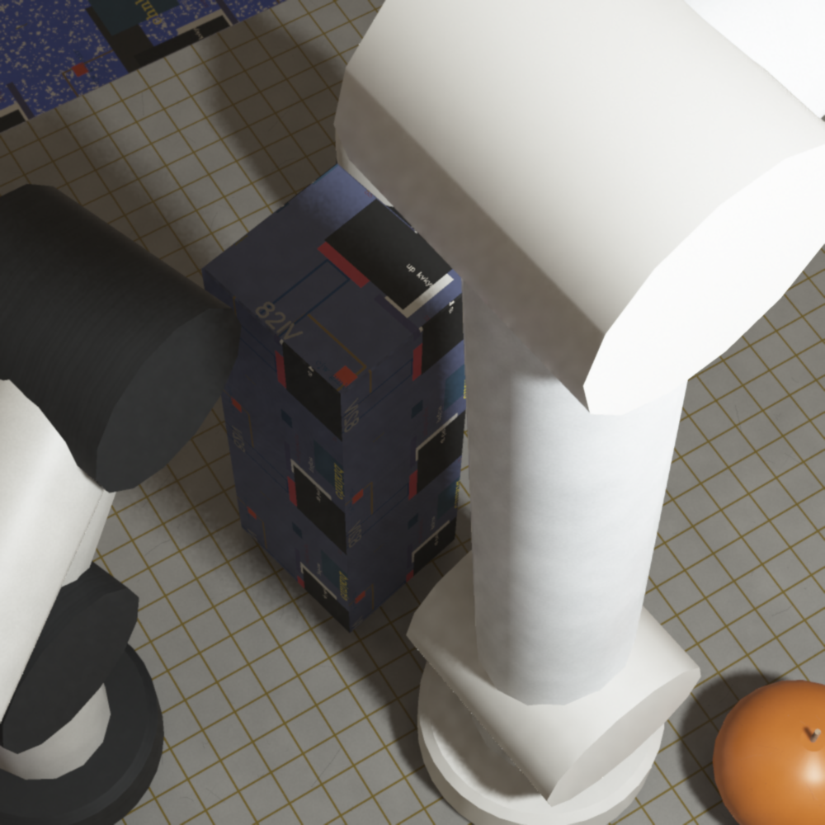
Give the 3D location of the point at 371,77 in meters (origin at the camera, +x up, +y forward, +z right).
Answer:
(0.074, 0.421, -0.009)

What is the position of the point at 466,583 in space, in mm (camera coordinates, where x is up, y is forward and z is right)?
(-67, 745, 21)

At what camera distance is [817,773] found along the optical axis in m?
0.776

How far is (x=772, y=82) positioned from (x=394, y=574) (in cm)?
47.8

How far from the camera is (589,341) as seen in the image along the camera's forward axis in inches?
15.71

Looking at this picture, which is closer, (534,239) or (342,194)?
(534,239)

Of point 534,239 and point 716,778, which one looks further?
point 716,778

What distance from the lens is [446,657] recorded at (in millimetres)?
754

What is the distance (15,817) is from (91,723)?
53 mm

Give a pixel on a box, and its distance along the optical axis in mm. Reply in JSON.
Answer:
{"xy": [344, 393], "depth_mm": 668}

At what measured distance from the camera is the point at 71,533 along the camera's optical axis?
62.3 cm

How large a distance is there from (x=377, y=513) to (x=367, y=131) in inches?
14.51

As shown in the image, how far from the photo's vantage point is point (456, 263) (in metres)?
0.433

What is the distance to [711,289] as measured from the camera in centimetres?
41.7

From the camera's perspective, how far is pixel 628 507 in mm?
556

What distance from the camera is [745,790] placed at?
0.787m

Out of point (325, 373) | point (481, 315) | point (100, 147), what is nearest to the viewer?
point (481, 315)

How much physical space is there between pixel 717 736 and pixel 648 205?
1.546 feet
